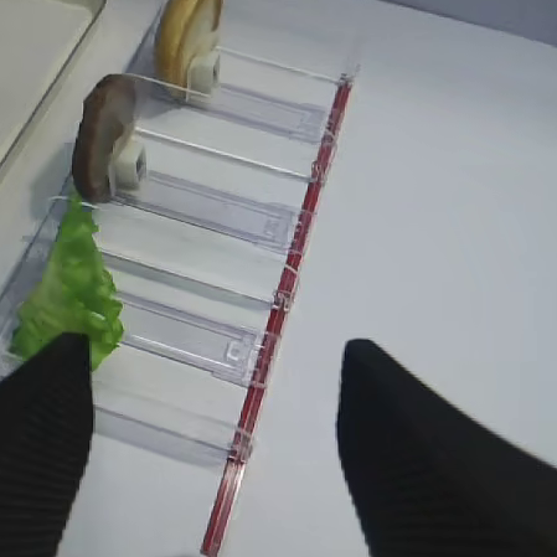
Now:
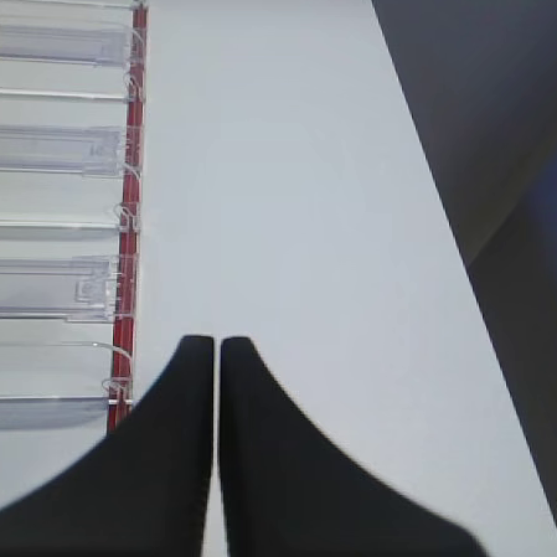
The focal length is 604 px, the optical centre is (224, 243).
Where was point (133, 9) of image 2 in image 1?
[338, 85]
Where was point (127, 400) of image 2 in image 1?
[242, 459]
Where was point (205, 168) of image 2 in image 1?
[359, 264]
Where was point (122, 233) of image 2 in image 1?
[273, 310]
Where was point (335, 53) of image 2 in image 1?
[518, 171]
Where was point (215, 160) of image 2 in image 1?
[370, 259]
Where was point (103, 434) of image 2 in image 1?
[219, 479]
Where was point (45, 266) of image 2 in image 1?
[207, 322]
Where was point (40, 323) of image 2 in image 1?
[193, 371]
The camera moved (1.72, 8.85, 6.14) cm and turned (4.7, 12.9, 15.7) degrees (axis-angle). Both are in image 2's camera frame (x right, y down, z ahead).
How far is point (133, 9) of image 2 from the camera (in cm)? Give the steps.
Same point in image 1: (338, 85)
Lens distortion: small
With the camera's turn undone = (338, 85) rotated by (-4.7, -12.9, -15.7) degrees = (163, 132)
Disparity in y = 132 - 9 = 123 px
Pixels from centre = 132 - 243 = -111 px
Depth = (focal length * move down - pixels from centre * move ahead) / disparity = (604 * 8.85 - (-111) * 6.14) / 123 = (5345.4 - (-681.54)) / 123 = 6026.94 / 123 = 49.0 cm
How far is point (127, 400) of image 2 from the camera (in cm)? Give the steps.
Same point in image 1: (242, 459)
Lens distortion: small
With the camera's turn undone = (242, 459) rotated by (-4.7, -12.9, -15.7) degrees = (172, 524)
Disparity in y = 524 - 400 = 124 px
Pixels from centre = 524 - 243 = 281 px
Depth = (focal length * move down - pixels from centre * move ahead) / disparity = (604 * 8.85 - 281 * 6.14) / 124 = (5345.4 - 1725.34) / 124 = 3620.06 / 124 = 29.2 cm
